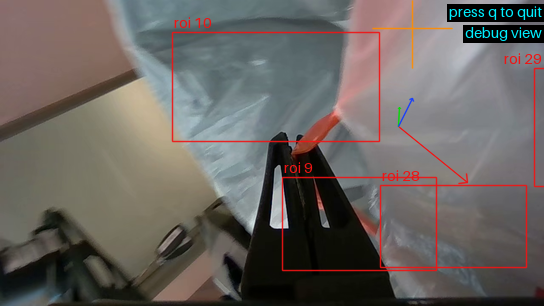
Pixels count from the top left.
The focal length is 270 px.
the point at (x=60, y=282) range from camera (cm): 44.0
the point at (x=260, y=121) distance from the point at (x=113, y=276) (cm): 36.2
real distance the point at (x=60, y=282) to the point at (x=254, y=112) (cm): 46.8
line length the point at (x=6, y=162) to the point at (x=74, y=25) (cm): 33.2
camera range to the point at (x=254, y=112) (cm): 22.0
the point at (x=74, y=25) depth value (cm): 49.6
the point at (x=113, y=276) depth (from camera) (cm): 40.6
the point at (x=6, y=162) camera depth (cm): 57.2
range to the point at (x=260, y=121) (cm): 22.3
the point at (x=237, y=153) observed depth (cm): 22.3
